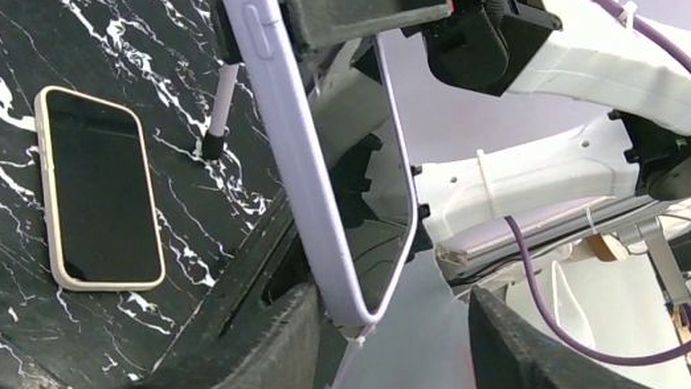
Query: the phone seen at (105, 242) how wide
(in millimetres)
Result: 78 mm
